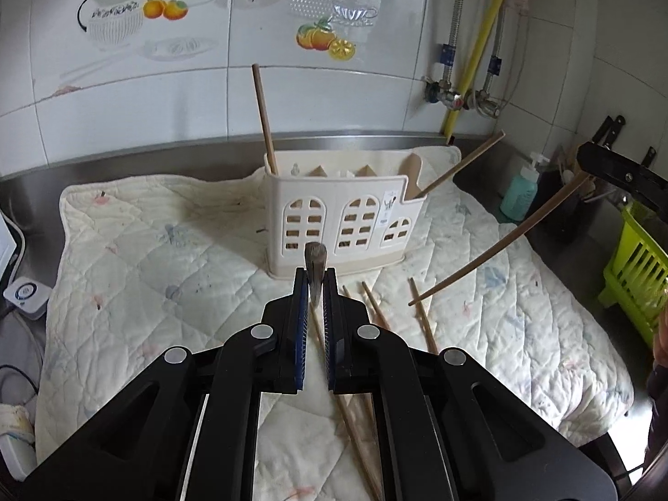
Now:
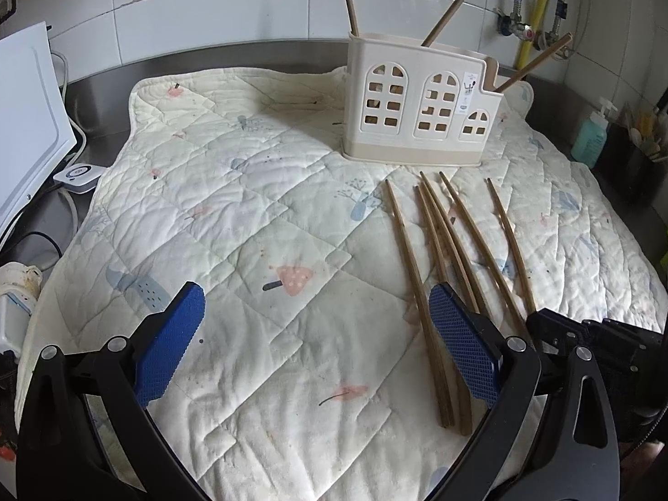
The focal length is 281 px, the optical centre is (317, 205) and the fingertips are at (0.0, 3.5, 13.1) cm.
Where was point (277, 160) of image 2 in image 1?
[207, 288]
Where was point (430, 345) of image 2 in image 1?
[358, 451]
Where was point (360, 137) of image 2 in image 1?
[283, 261]
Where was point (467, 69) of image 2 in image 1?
[387, 188]
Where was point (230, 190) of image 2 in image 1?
[170, 326]
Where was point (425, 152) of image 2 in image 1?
[347, 264]
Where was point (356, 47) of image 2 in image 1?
[272, 184]
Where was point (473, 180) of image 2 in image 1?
[396, 283]
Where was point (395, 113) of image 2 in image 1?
[314, 238]
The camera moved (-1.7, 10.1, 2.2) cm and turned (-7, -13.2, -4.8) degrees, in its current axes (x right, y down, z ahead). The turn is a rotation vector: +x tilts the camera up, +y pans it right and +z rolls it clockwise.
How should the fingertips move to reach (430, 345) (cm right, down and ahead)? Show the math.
Same point in image 1: (358, 451)
Lens distortion: too large to triangulate
Estimated depth ~ 16.3 cm
Right of the camera ~ 7.7 cm
Down from the camera ~ 9.5 cm
Offset = (right, down, depth) - fingertips = (7.7, 9.5, 16.3) - (0.0, 3.5, 13.1) = (7.7, 6.0, 3.2) cm
Between the fingers? no
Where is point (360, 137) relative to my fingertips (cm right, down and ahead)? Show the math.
Same point in image 1: (283, 261)
Lens distortion: small
Without the rotation = (283, 261) rotated by (7, 13.2, 4.8) degrees = (345, 226)
Parallax in y = 226 - 137 = 89 px
Pixels from centre = 226 - 205 = 21 px
Depth = (focal length * move down - pixels from centre * move ahead) / parallax = (281 * 10.1 - 21 * 2.2) / 89 = (2838.1 - 46.2) / 89 = 2791.9 / 89 = 31.4 cm
Right of the camera ~ 5.0 cm
Down from the camera ~ -7.8 cm
Offset = (right, down, depth) - fingertips = (5.0, -7.8, 31.4) - (0.0, 3.5, 13.1) = (5.0, -11.3, 18.3) cm
Between the fingers? no
